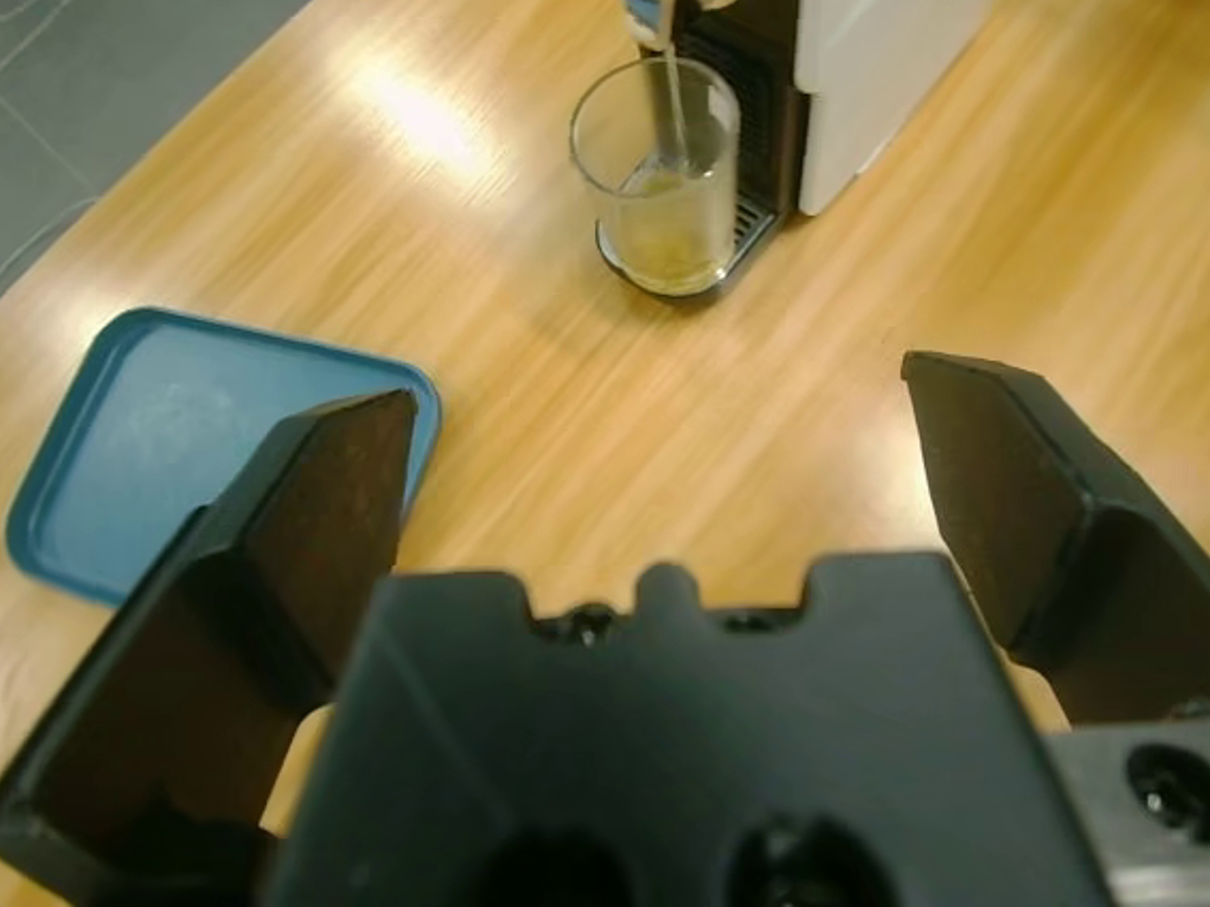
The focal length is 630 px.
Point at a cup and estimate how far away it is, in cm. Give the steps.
Location: (654, 126)
Endpoints: (581, 172), (735, 178)
Size in pixels = sqrt((735 - 581)**2 + (178 - 172)**2) = 154 px
Actual size ~ 6.9 cm
Depth = focal length * actual size / size in pixels = 630 * 6.9 / 154 = 28.2 cm
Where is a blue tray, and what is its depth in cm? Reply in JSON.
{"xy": [176, 395], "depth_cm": 38.0}
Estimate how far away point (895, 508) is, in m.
0.313
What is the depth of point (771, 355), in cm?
34.5
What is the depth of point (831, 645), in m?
0.051
